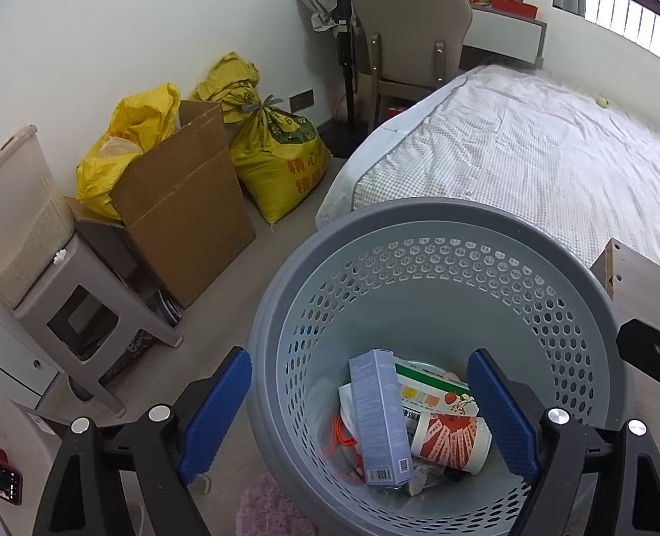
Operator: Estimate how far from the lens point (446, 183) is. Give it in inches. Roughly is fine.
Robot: 17 inches
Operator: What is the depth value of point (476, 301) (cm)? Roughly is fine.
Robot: 29 centimeters
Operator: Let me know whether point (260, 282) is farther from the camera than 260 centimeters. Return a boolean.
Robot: false
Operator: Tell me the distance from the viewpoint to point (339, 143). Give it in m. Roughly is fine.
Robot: 1.52 meters
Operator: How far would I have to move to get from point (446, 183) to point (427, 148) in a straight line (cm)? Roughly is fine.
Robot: 12 centimeters
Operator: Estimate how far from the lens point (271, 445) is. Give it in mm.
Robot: 134 millimeters
